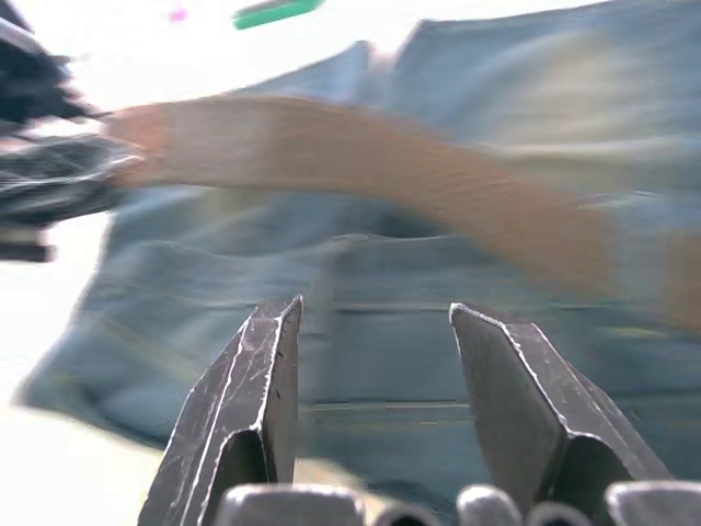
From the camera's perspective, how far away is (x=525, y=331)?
7.7cm

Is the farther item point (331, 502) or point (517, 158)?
point (517, 158)

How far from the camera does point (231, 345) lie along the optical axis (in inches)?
2.90

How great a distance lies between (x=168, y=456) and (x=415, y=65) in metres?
0.343

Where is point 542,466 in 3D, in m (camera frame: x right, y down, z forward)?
(0.028, 0.030, 0.063)

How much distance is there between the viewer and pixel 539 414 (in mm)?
64

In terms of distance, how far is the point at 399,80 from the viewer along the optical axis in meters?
0.335

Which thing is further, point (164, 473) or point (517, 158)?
point (517, 158)

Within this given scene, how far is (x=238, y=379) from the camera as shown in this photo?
0.067 meters

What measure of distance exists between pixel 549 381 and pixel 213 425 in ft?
0.165

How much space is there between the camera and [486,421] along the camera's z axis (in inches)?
3.23

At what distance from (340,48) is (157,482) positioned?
0.427 m

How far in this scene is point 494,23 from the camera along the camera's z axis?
1.088 ft

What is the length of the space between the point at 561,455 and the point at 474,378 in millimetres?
30

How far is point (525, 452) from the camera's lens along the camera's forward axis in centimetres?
6.8

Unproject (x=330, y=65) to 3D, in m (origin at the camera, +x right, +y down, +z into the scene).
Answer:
(-0.019, -0.182, 0.397)

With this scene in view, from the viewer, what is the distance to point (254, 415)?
6.0 centimetres

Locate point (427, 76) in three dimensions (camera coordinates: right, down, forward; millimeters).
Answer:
(59, -141, 325)
